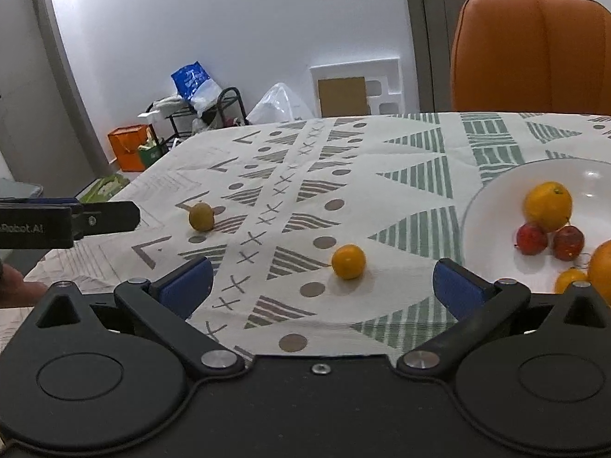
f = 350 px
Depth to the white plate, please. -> 23 cm
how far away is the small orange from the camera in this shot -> 23 cm
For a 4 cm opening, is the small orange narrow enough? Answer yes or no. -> yes
